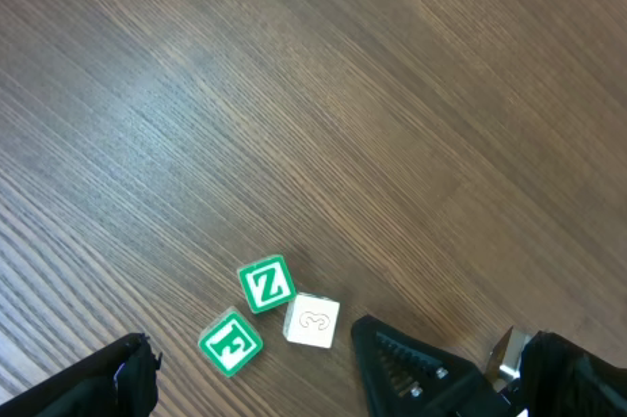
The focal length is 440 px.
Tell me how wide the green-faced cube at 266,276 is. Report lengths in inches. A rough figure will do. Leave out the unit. 1
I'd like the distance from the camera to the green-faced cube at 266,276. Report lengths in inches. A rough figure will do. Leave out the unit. 11
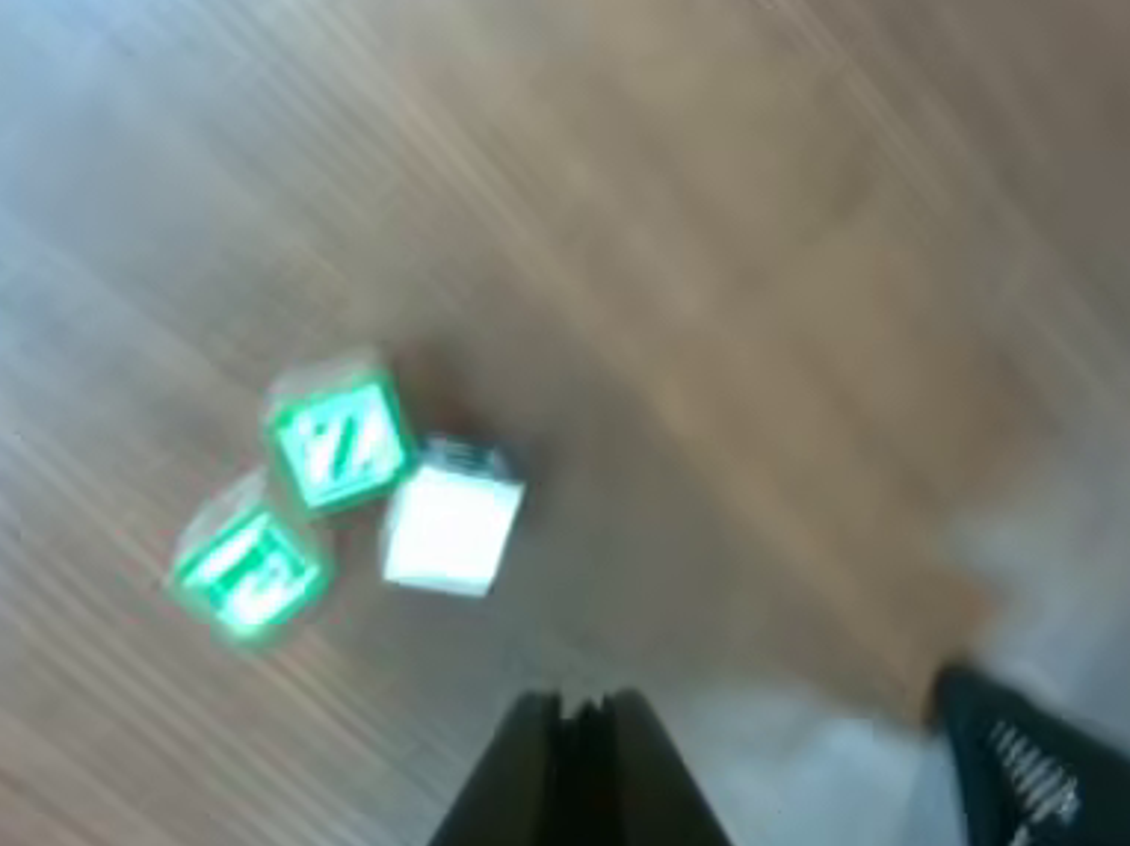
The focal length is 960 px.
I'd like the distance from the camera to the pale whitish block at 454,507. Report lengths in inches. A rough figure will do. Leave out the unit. 10
